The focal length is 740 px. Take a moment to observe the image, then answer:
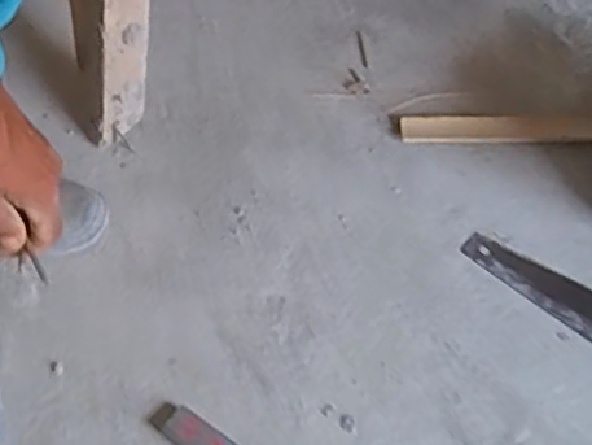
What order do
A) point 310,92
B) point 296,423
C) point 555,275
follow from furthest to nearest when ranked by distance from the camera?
point 310,92 → point 555,275 → point 296,423

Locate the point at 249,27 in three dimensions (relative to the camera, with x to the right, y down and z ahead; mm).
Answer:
(-68, -279, 1076)

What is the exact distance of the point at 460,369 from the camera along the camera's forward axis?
77.8 centimetres

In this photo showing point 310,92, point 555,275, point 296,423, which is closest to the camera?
point 296,423

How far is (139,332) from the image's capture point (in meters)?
0.812

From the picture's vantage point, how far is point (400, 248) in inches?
33.95

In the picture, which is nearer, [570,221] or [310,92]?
[570,221]

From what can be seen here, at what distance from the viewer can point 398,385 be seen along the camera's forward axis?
768 mm

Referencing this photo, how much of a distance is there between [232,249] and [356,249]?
14.5 centimetres

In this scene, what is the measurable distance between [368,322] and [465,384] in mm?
121

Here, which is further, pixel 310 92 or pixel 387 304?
pixel 310 92

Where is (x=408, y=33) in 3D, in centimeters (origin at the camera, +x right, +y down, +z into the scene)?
(16.0, -26.9, 106.8)

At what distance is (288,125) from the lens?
0.974 meters

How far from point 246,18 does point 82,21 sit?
0.887 ft

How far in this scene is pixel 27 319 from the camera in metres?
0.826

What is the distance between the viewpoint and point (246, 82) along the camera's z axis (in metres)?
1.017

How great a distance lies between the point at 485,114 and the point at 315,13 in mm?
296

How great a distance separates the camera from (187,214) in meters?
0.894

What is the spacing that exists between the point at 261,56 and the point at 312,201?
10.25 inches

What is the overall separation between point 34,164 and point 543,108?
2.349ft

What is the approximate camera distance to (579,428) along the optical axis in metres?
0.739

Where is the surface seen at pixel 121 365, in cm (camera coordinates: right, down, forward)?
(-18.8, 15.4, 78.7)
